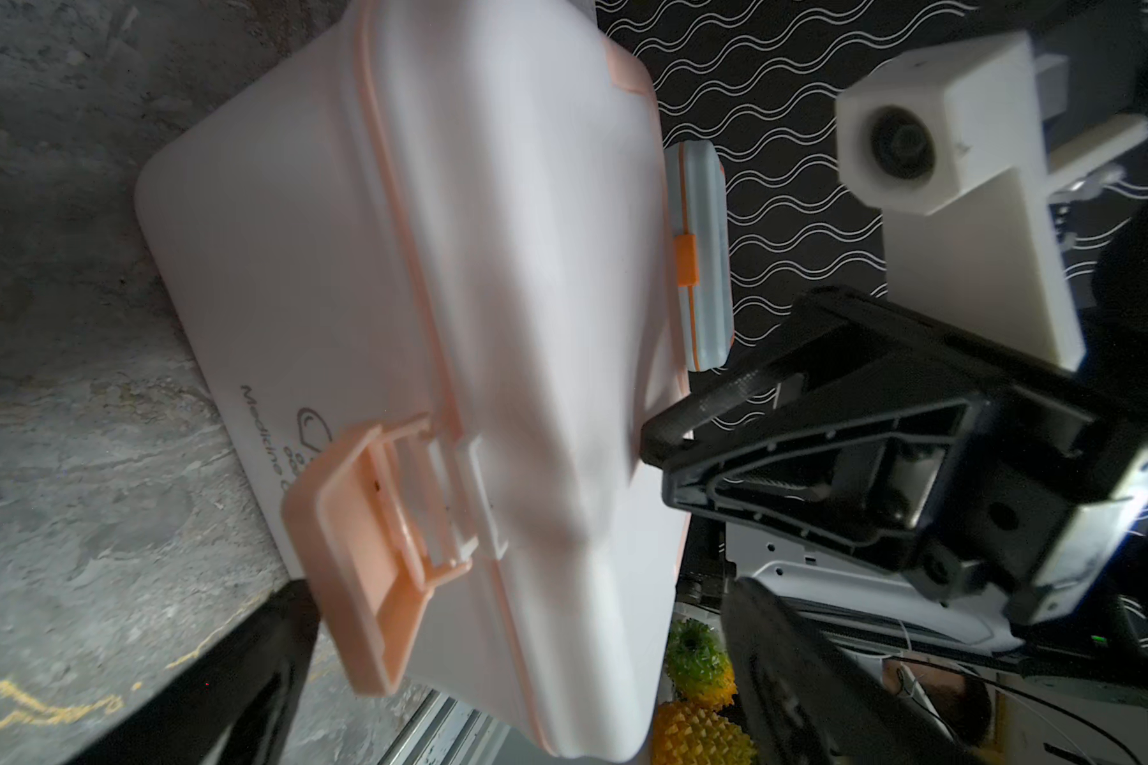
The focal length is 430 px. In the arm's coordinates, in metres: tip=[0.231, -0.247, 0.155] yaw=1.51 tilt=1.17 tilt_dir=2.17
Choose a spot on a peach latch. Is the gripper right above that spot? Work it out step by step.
Peach latch: pixel (376, 594)
Spot straight below the gripper: (438, 586)
Offset right in the picture ≈ -0.022 m
Offset up in the picture ≈ 0.006 m
Picture right, in the arm's axes = (cos(yaw), sin(yaw)) = (cos(1.51), sin(1.51)) = (0.061, 0.998)
Picture up, in the arm's axes = (-sin(yaw), cos(yaw)) = (-0.998, 0.061)
Move = offset right × picture right + offset up × picture up = -0.022 × (0.061, 0.998) + 0.006 × (-0.998, 0.061) = (-0.007, -0.022) m
New position = tip + move = (0.231, -0.247) + (-0.007, -0.022) = (0.224, -0.269) m
Length of the move = √((-0.007)² + (-0.022)²) = 0.023 m
Lined up (within 0.02 m)? 0.023 ≥ 0.02, so no
